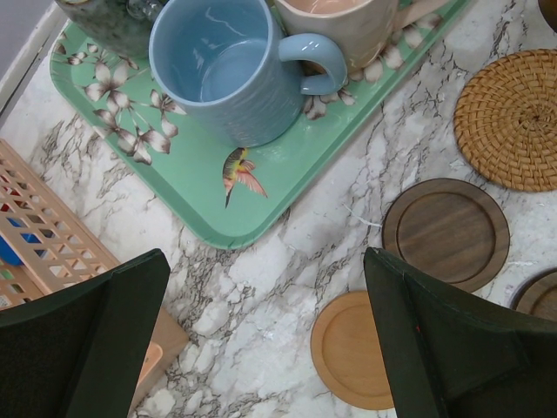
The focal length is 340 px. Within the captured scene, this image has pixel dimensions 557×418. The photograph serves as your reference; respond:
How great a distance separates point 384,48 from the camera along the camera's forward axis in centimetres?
28.2

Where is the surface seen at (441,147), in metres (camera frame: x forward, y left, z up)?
(0.268, -0.126, 0.052)

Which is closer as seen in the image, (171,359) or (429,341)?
(429,341)

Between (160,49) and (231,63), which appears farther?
(231,63)

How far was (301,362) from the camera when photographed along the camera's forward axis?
281 mm

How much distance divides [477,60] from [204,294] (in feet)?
0.985

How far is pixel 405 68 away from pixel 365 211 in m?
0.118

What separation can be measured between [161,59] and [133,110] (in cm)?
11.6

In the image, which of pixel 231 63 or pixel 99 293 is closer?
pixel 99 293

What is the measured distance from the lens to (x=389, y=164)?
27.7cm

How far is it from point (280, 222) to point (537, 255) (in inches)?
7.68

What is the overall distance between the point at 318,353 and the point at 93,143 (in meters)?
0.304

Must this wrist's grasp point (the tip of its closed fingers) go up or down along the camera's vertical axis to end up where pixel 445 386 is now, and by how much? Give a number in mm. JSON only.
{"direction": "down", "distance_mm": 22}

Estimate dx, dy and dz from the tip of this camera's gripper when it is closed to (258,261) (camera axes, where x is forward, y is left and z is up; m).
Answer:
(0.149, 0.013, -0.023)

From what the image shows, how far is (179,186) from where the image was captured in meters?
0.319

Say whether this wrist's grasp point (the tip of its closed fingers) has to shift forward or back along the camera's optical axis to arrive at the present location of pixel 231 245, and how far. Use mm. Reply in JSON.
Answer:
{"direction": "forward", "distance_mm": 139}

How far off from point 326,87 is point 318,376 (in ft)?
0.754

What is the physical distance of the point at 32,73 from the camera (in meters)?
0.386

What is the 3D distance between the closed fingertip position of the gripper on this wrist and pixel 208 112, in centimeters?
12.8

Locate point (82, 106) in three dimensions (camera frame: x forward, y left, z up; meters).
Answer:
(0.345, 0.204, 0.109)

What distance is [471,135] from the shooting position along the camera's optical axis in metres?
0.259

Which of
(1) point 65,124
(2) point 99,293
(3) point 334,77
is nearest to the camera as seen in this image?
(2) point 99,293

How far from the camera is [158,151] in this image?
32.8cm

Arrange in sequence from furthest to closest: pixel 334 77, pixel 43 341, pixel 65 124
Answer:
pixel 65 124 → pixel 334 77 → pixel 43 341

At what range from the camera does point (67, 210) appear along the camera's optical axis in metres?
0.351

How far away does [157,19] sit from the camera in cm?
23.7

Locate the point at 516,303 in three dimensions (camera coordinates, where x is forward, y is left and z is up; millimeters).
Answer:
(243, -169, -65)
